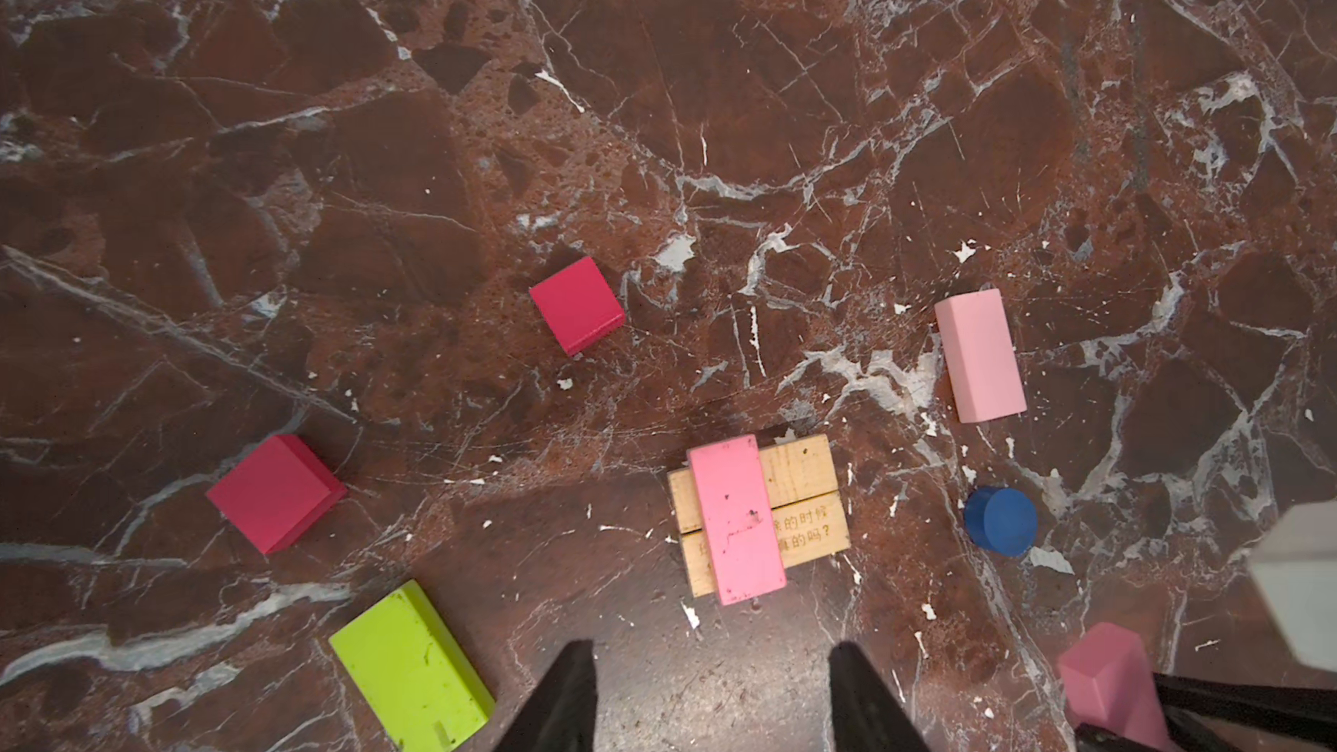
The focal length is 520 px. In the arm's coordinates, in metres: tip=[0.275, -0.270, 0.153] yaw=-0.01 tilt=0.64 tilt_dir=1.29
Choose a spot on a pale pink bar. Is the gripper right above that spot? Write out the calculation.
Pale pink bar: at (971, 315)
Where the gripper would land: (650, 552)
Gap right in the image ≈ 0.157 m
Gap up in the image ≈ 0.106 m
Image right, in the arm's axes = (cos(yaw), sin(yaw)) = (cos(-0.01), sin(-0.01)) = (1.000, -0.010)
Image up, in the arm's axes = (-sin(yaw), cos(yaw)) = (0.010, 1.000)
Move = gap right × image right + gap up × image up = 0.157 × (1.000, -0.010) + 0.106 × (0.010, 1.000) = (0.158, 0.104) m
Goal = tip + move = (0.275, -0.270) + (0.158, 0.104) = (0.433, -0.166) m
Length of the move = √(0.158² + 0.104²) = 0.189 m
Lined up (within 0.02 m)? 0.189 ≥ 0.02, so no
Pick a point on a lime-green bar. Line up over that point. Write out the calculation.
Lime-green bar: at (422, 687)
Where the gripper would land: (650, 552)
Gap right in the image ≈ -0.088 m
Gap up in the image ≈ -0.042 m
Image right, in the arm's axes = (cos(yaw), sin(yaw)) = (cos(-0.01), sin(-0.01)) = (1.000, -0.010)
Image up, in the arm's axes = (-sin(yaw), cos(yaw)) = (0.010, 1.000)
Move = gap right × image right + gap up × image up = -0.088 × (1.000, -0.010) + (-0.042) × (0.010, 1.000) = (-0.088, -0.041) m
Goal = tip + move = (0.275, -0.270) + (-0.088, -0.041) = (0.187, -0.311) m
Length of the move = √((-0.088)² + (-0.041)²) = 0.097 m
Already lined up (within 0.02 m)? 0.097 ≥ 0.02, so no
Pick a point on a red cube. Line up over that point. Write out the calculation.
Red cube: at (273, 495)
Where the gripper would land: (650, 552)
Gap right in the image ≈ -0.144 m
Gap up in the image ≈ 0.027 m
Image right, in the arm's axes = (cos(yaw), sin(yaw)) = (cos(-0.01), sin(-0.01)) = (1.000, -0.010)
Image up, in the arm's axes = (-sin(yaw), cos(yaw)) = (0.010, 1.000)
Move = gap right × image right + gap up × image up = -0.144 × (1.000, -0.010) + 0.027 × (0.010, 1.000) = (-0.144, 0.028) m
Goal = tip + move = (0.275, -0.270) + (-0.144, 0.028) = (0.131, -0.242) m
Length of the move = √((-0.144)² + 0.028²) = 0.147 m
Already lined up (within 0.02 m)? 0.147 ≥ 0.02, so no
